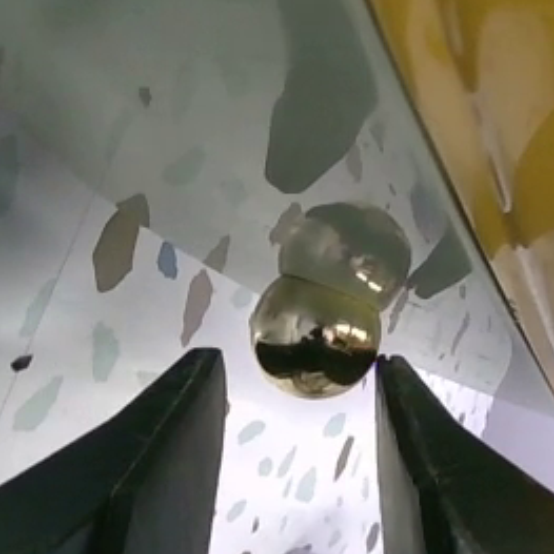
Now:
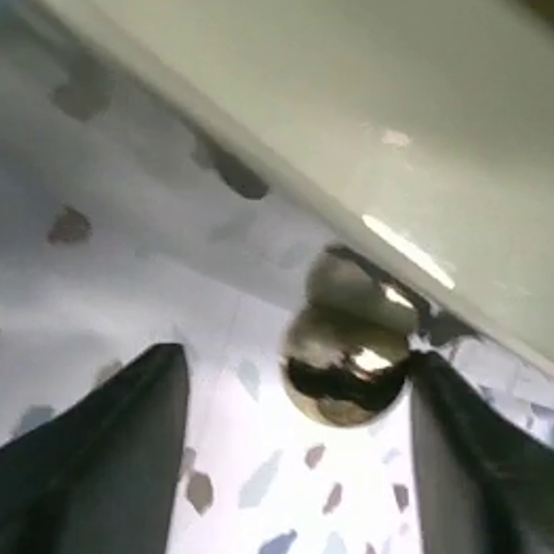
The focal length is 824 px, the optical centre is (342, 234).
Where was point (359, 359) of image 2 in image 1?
moved
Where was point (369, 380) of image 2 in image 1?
moved
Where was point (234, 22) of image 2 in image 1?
out of view
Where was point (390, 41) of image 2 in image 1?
hidden
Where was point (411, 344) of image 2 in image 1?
moved
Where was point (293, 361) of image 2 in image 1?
moved
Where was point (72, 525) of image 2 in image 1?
on the gripper
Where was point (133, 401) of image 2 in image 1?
on the gripper
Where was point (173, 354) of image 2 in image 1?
on the gripper
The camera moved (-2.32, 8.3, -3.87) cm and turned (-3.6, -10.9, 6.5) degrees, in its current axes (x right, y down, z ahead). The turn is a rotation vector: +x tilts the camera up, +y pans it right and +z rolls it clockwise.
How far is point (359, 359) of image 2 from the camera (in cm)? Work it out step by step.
Match in image 1: it moved, so can't triangulate
Estimated depth ≈ 13.5 cm
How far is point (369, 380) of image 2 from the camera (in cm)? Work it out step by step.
Match in image 1: it moved, so can't triangulate
Estimated depth ≈ 13.6 cm
